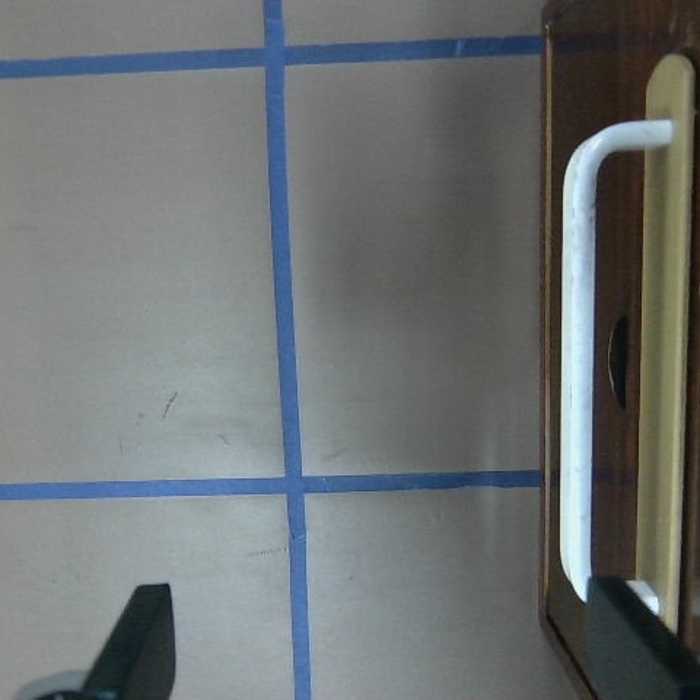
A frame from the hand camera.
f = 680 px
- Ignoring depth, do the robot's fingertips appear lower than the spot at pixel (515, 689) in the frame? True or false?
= False
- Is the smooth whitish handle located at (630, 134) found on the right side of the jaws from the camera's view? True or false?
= True
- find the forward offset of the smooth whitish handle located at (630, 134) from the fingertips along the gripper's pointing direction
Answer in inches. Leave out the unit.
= 2.6
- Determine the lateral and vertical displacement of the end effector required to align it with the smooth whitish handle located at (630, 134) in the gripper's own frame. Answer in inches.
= right: 3.3 and up: 4.7
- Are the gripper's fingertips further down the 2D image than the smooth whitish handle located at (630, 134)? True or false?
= True
